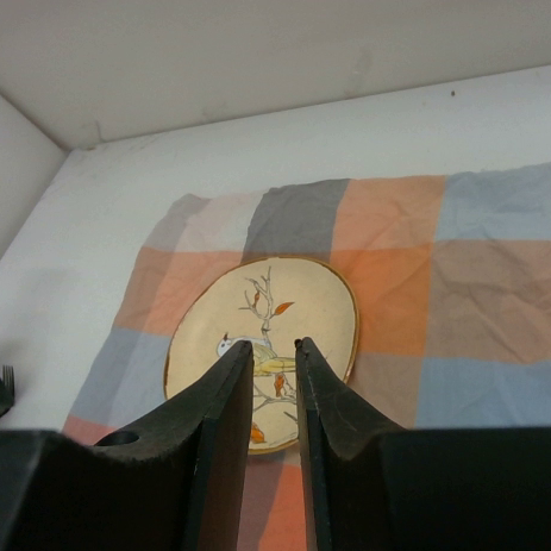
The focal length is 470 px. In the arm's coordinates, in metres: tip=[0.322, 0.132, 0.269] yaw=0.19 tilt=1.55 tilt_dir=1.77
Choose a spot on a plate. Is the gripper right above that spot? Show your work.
Plate: at (270, 302)
Going straight down, the gripper lands at: (428, 517)
Offset right in the image ≈ -0.113 m
Offset up in the image ≈ 0.204 m
Image right, in the arm's axes = (cos(yaw), sin(yaw)) = (cos(0.19), sin(0.19)) = (0.982, 0.189)
Image up, in the arm's axes = (-sin(yaw), cos(yaw)) = (-0.189, 0.982)
Move = offset right × image right + offset up × image up = -0.113 × (0.982, 0.189) + 0.204 × (-0.189, 0.982) = (-0.150, 0.179) m
New position = tip + move = (0.322, 0.132) + (-0.150, 0.179) = (0.172, 0.311) m
Distance to move = √((-0.150)² + 0.179²) = 0.234 m
Lined up (within 0.02 m)? 0.234 ≥ 0.02, so no
